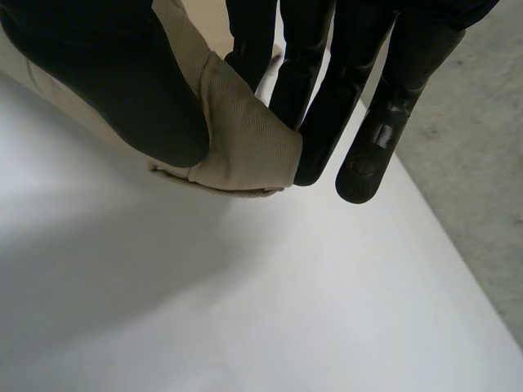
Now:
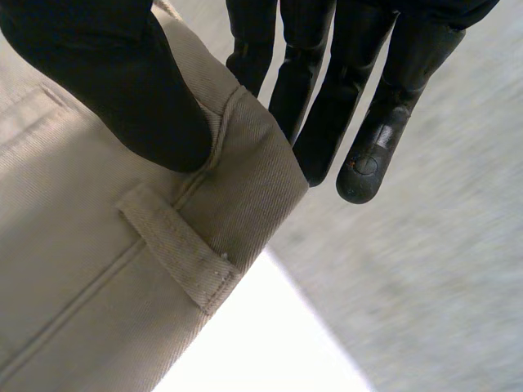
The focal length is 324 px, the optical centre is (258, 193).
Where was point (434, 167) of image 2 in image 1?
out of view
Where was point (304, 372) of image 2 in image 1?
[432, 265]
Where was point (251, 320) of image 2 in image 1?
[383, 202]
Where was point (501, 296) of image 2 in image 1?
out of view
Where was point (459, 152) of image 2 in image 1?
out of view
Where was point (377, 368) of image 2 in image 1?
[505, 284]
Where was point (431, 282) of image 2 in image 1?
out of view
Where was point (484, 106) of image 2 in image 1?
out of view
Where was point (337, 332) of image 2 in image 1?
[461, 241]
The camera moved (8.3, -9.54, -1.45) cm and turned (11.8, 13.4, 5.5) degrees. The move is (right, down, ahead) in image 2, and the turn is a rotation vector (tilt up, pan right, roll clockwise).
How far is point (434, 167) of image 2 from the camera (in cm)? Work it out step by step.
Same point in image 1: out of view, so can't triangulate
Estimated depth ≈ 55.7 cm
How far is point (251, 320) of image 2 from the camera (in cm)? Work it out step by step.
Same point in image 1: (383, 202)
Lens distortion: small
Corrected for the turn = (383, 202) rotated by (-11.8, -13.4, -5.5) degrees = (307, 260)
Parallax in y = 260 − 320 = -60 px
Pixels from centre = 260 − 193 = 67 px
Depth = (focal length × move down − pixels from centre × move ahead) / parallax = (324 × (-9.54) − 67 × (-1.45)) / (-60) = (-3090.96 − (-97.15)) / (-60) = -2993.81 / (-60) = 49.9 cm
